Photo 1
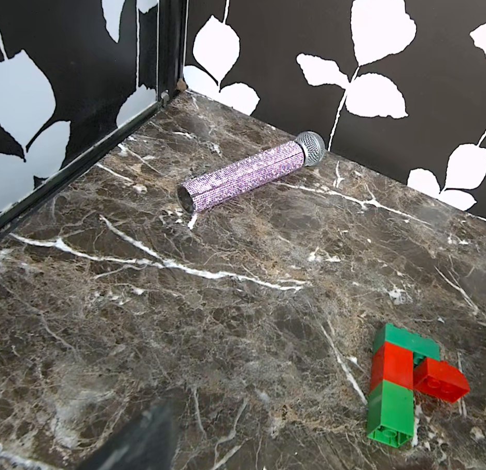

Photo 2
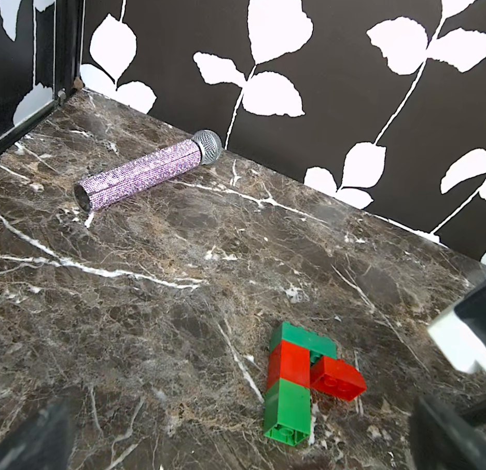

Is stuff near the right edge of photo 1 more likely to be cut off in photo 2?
No
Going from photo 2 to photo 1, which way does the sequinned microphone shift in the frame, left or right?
Right
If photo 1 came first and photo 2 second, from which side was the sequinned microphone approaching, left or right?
Right
